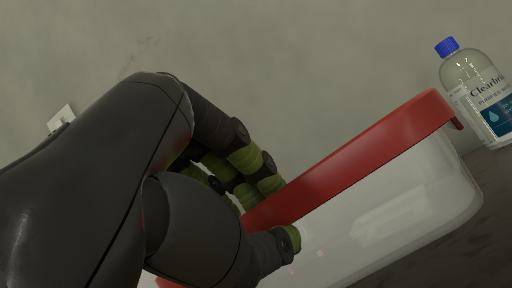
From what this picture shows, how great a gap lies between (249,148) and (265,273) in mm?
62

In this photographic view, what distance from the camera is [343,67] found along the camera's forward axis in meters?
0.652

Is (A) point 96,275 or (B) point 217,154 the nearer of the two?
(A) point 96,275

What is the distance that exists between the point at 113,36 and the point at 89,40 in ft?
0.240

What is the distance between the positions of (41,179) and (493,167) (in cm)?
47.5

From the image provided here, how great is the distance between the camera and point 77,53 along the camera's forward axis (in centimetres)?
88.3

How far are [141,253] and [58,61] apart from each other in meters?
0.971

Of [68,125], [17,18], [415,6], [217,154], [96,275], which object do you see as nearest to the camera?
[96,275]

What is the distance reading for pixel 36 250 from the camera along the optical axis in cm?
6.8

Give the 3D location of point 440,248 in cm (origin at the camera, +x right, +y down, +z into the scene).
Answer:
(14.9, 8.4, 29.5)

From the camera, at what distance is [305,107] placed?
68.3 centimetres

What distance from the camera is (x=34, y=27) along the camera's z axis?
0.930 m

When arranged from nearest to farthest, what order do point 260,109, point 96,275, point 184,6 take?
point 96,275 < point 260,109 < point 184,6

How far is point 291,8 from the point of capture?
679 millimetres

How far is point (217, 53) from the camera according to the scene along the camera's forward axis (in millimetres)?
743

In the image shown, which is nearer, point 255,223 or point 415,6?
point 255,223

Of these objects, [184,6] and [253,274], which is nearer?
[253,274]

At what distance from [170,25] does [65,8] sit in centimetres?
30.9

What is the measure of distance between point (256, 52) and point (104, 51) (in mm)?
383

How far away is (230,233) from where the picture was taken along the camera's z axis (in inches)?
4.34

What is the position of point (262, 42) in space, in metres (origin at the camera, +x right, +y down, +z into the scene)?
(0.013, -0.196, 0.705)

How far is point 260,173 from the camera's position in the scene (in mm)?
186

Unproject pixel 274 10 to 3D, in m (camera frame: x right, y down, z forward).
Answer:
(0.035, -0.253, 0.691)
